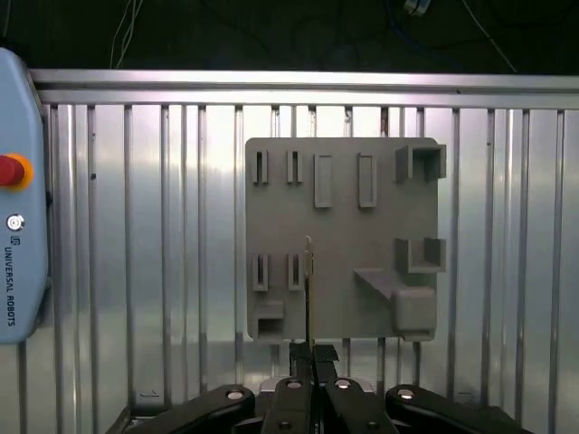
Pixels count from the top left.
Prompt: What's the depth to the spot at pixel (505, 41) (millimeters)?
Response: Looks like 1226 mm.

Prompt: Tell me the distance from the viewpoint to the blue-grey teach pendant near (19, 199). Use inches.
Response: About 13.8 in from the camera.

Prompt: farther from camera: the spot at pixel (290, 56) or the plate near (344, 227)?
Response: The spot at pixel (290, 56) is deeper.

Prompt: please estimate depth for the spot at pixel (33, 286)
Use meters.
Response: About 0.355 m.

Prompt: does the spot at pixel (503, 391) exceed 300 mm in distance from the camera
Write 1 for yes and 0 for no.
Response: 1

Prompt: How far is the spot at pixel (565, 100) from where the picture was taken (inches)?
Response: Depth: 15.6 in.

